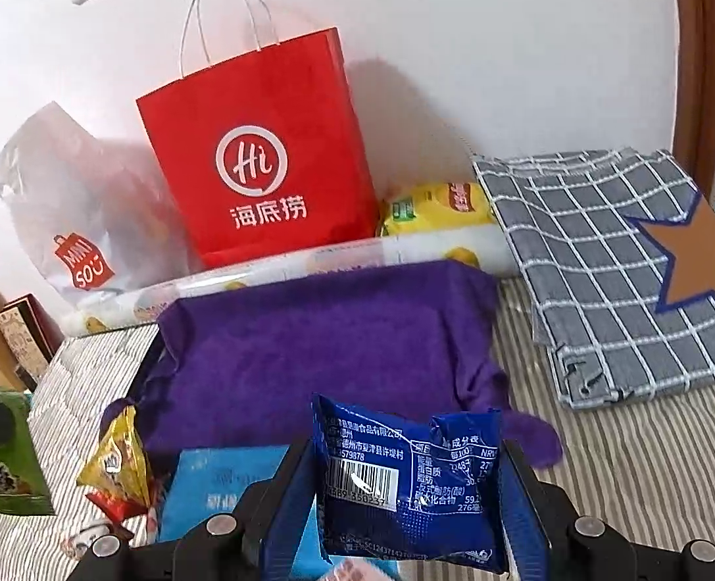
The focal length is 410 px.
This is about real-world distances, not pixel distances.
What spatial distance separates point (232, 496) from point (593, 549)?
21.2 cm

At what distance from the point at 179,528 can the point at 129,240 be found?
1.239ft

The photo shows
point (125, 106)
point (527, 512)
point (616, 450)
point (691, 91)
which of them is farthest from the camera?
point (125, 106)

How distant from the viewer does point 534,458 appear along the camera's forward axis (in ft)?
0.79

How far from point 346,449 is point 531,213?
334 mm

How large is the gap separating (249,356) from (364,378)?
0.13m

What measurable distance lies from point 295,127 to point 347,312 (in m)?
0.20

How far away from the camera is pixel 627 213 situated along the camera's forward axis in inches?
14.45

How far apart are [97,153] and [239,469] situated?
43.6cm

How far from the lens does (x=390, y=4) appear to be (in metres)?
0.40

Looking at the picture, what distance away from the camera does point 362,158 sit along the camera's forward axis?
453 mm

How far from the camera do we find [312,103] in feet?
1.21

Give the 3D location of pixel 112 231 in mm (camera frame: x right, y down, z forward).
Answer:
(-308, -82, 438)

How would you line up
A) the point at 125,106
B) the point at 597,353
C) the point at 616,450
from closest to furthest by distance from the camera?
the point at 616,450 → the point at 597,353 → the point at 125,106

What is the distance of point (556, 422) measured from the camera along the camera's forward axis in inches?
10.51

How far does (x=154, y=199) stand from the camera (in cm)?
49.4

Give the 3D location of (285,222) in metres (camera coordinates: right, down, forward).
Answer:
(-0.084, -0.079, 0.459)

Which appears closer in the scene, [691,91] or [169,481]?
[169,481]

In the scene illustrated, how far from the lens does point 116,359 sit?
45.6cm

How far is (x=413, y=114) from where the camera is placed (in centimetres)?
48.5

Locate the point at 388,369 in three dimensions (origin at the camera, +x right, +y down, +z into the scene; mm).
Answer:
(26, 67, 339)

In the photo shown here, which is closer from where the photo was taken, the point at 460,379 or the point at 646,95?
the point at 460,379

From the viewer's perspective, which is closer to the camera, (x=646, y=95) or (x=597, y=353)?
(x=597, y=353)
